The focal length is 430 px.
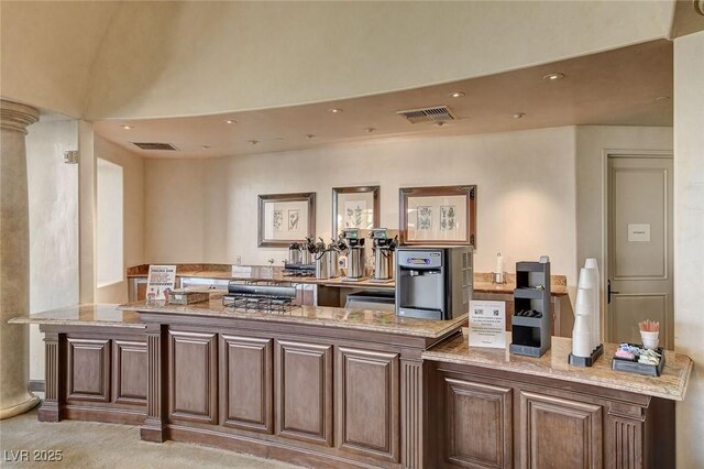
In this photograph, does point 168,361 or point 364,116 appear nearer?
point 168,361

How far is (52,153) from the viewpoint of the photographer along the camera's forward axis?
14.0 feet

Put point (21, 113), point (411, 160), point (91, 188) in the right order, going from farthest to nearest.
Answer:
point (411, 160), point (91, 188), point (21, 113)

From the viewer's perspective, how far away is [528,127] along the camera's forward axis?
15.5 ft

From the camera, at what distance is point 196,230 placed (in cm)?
660

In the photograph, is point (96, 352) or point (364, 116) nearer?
point (96, 352)

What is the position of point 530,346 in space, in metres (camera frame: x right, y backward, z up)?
(0.95, -2.27, -0.59)

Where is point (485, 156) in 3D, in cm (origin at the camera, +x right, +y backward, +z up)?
(158, -508, 92)

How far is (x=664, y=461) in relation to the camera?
7.64 feet

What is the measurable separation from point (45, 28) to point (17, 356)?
111 inches

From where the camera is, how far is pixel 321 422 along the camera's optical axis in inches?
107

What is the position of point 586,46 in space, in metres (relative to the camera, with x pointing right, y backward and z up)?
(1.49, -2.72, 1.19)

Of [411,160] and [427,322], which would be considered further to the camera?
[411,160]

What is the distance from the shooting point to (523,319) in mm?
2279

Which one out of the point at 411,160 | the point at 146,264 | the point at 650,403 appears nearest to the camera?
the point at 650,403

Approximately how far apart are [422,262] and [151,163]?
5376mm

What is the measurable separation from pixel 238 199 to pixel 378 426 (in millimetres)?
4664

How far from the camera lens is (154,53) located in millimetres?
4086

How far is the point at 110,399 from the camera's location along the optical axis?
351 centimetres

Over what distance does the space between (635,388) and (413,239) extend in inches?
145

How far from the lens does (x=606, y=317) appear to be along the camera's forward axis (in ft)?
15.5

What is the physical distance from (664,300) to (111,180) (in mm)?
7034

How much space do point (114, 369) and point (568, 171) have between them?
4798 mm
